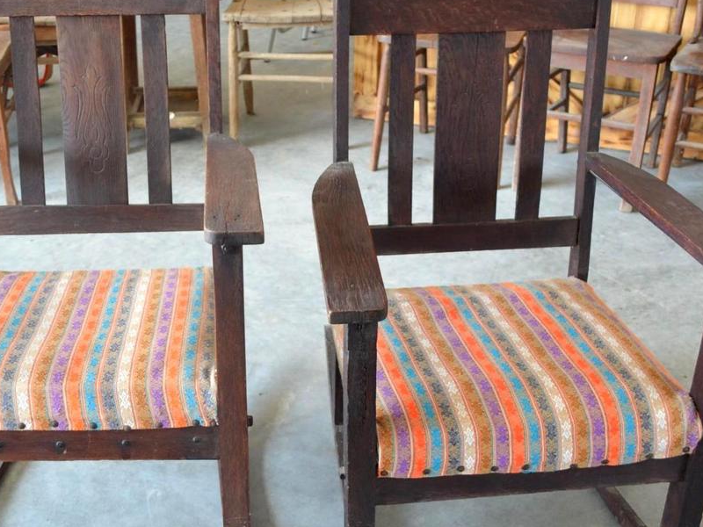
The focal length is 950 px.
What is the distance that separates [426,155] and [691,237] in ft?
7.12

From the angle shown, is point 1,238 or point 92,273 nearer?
point 92,273

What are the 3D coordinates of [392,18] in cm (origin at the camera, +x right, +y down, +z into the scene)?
(6, -39, 154)

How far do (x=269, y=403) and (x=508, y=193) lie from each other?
1.46 metres

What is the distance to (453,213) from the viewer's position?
165 centimetres

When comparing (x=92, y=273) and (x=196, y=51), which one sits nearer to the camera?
(x=92, y=273)

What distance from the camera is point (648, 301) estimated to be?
2.48 m

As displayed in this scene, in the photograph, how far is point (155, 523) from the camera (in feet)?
5.52

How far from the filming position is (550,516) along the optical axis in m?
1.73

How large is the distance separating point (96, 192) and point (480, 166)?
0.67m

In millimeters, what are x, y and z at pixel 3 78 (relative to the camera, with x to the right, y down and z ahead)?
(-1133, -604, 3068)

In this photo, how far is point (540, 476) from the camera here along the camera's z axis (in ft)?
4.47

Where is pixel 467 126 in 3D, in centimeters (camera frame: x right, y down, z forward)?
(19, -23, 161)

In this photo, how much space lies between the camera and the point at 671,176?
3340 mm

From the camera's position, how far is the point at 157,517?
1.70 meters

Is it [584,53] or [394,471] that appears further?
[584,53]

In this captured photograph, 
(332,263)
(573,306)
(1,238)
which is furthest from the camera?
(1,238)

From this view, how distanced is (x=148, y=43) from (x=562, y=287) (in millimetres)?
824

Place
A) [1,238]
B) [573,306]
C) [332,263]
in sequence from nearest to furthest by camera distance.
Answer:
[332,263] → [573,306] → [1,238]

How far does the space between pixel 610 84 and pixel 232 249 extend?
104 inches

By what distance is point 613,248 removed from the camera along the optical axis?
9.15 ft

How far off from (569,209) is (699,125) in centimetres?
72

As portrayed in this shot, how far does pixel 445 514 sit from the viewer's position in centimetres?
173
